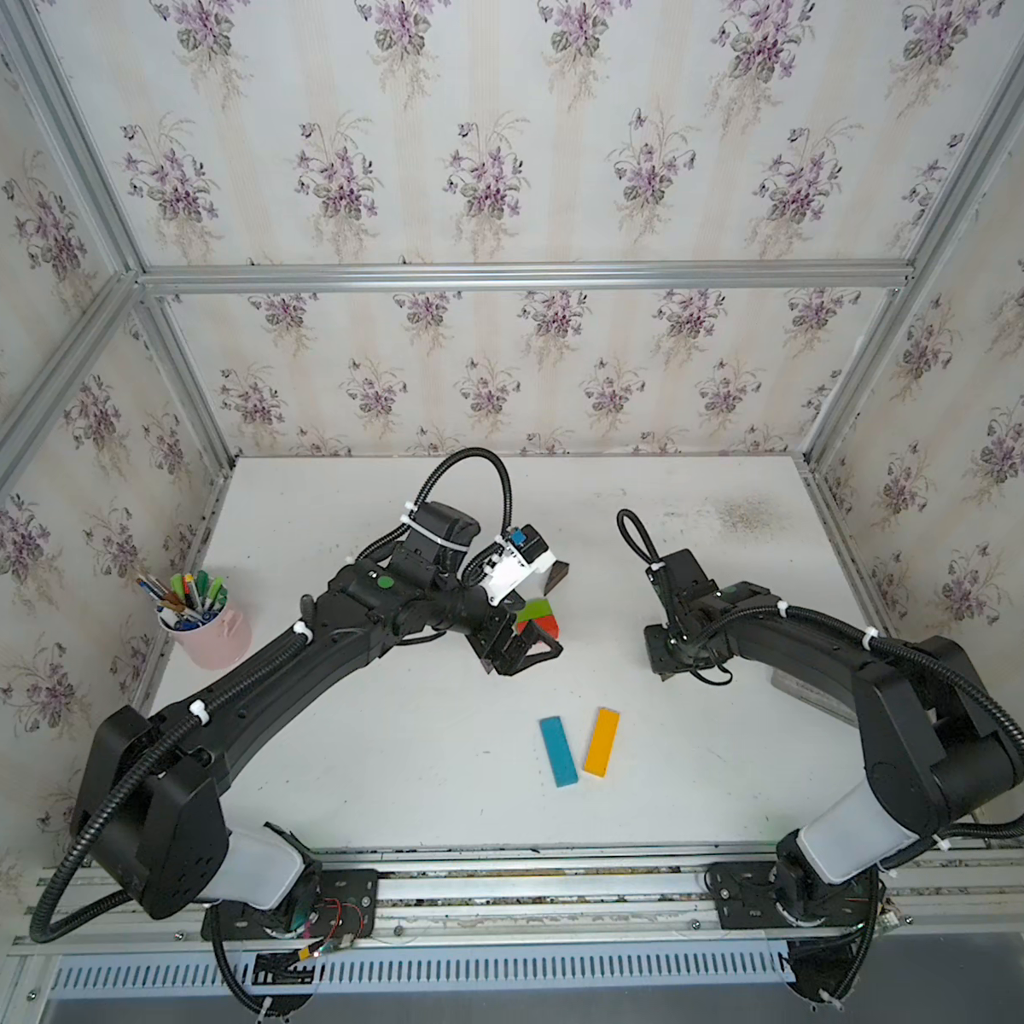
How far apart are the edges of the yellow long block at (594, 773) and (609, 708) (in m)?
0.090
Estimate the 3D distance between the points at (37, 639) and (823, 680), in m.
0.896
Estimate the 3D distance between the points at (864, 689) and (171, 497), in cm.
106.5
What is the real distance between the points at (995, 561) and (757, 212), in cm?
59.9
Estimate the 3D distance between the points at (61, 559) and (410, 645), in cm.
49.6
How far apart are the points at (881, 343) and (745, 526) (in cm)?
37.6
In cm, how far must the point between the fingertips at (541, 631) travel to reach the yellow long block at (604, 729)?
22.6
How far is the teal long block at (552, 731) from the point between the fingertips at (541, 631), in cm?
19.6
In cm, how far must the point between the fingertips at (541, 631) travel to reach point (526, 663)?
7.8
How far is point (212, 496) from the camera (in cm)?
121.3
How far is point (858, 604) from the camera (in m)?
1.035
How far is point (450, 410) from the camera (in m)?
1.182
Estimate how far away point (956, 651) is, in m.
0.489
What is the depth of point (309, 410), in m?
1.171
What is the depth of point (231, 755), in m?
0.444
